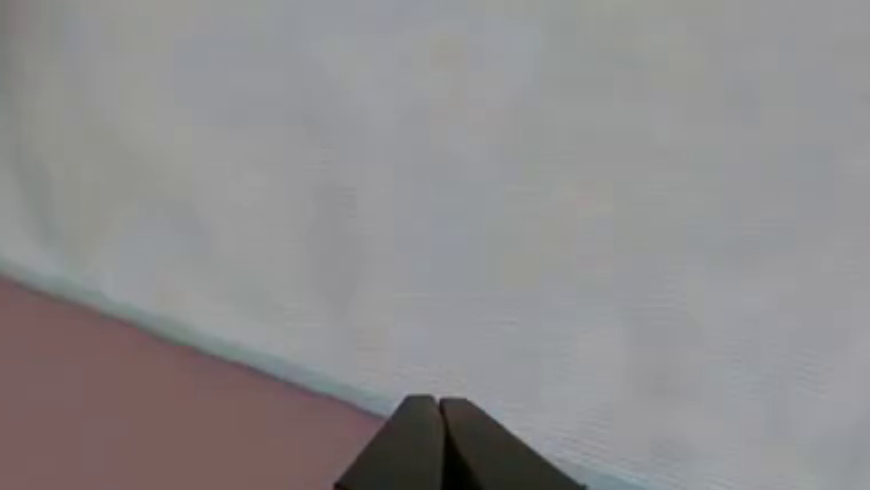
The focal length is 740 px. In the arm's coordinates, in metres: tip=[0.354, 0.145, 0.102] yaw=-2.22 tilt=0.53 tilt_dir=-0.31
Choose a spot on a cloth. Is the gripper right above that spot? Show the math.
Cloth: pixel (610, 159)
Spot straight below the gripper: (474, 416)
Error right in the image ≈ 0.046 m
Error up in the image ≈ 0.082 m
Image right, in the arm's axes = (cos(yaw), sin(yaw)) = (cos(-2.22), sin(-2.22)) = (-0.605, -0.797)
Image up, in the arm's axes = (-sin(yaw), cos(yaw)) = (0.797, -0.605)
Move = error right × image right + error up × image up = 0.046 × (-0.605, -0.797) + 0.082 × (0.797, -0.605) = (0.038, -0.086) m
Target = tip + move = (0.354, 0.145) + (0.038, -0.086) = (0.392, 0.059) m
Length of the move = √(0.038² + (-0.086)²) = 0.094 m
Lined up (within 0.02 m)? 0.094 ≥ 0.02, so no
